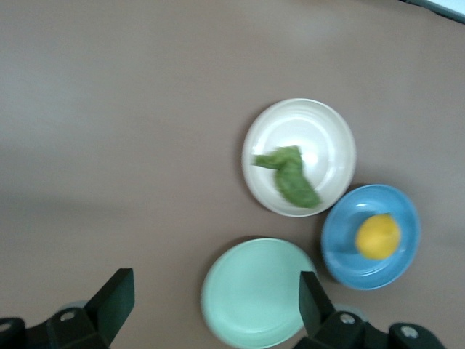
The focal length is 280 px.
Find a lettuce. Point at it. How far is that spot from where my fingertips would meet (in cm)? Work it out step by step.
Where the fingertips would meet: pixel (217, 284), depth ≈ 16.4 cm
Lettuce: pixel (290, 178), depth ≈ 46.7 cm
Forward = object depth − fingertip depth = 46.7 − 16.4 = 30.3 cm
Right of the fingertips ≈ 10.2 cm
Down from the fingertips ≈ -6.1 cm
Total distance = √(forward² + right² + down²) = √(30.3² + 10.2² + (-6.1)²) = 32.5 cm
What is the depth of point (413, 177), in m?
0.55
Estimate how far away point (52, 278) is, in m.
0.43
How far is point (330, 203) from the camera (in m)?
0.49
